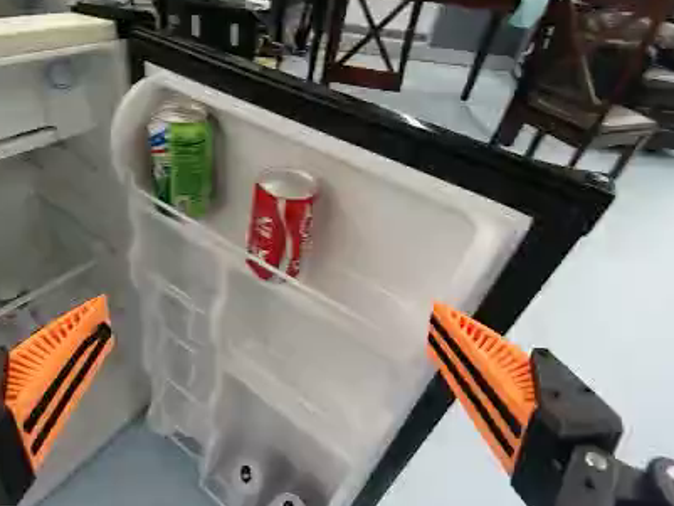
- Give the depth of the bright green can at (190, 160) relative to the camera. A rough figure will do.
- 15 inches
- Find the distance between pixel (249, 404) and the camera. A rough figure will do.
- 24 inches
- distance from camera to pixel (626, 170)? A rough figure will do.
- 99 inches
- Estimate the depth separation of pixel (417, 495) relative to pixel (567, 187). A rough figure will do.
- 24 inches
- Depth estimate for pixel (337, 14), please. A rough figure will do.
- 73 inches
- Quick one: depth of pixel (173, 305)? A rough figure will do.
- 20 inches
